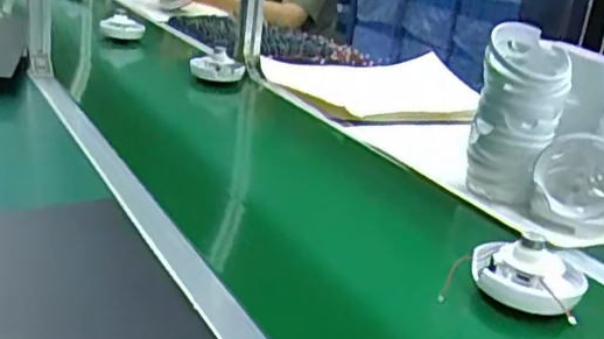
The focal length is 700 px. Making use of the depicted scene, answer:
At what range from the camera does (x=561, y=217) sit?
905 mm

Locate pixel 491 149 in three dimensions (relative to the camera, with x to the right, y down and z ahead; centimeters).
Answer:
(25.8, -2.7, 96.7)

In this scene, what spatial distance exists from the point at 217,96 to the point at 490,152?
70.5cm

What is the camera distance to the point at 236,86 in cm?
149.0

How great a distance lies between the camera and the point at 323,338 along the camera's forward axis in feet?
5.005

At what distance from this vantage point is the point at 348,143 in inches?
51.67

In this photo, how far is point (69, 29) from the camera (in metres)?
2.459

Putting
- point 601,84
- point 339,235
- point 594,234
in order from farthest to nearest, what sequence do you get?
point 339,235 → point 601,84 → point 594,234

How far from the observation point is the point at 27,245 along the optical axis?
67.3cm

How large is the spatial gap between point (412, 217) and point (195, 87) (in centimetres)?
52.5

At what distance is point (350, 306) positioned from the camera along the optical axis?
4.982 feet

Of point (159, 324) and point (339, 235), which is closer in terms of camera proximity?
point (159, 324)

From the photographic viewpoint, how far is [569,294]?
2.210 feet

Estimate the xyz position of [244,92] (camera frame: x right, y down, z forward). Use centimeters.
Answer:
(-12.4, -16.5, 151.3)

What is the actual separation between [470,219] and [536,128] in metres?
0.164

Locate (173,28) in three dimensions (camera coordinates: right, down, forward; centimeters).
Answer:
(-41.9, -45.9, 228.8)

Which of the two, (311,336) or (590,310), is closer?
(590,310)

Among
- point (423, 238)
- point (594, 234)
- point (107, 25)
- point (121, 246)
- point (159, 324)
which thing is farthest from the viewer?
point (107, 25)

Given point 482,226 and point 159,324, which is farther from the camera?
point 482,226

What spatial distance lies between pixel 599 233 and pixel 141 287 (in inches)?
23.11

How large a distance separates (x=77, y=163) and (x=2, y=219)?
21.06 inches

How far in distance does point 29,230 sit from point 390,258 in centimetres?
86.2

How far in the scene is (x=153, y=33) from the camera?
2323mm
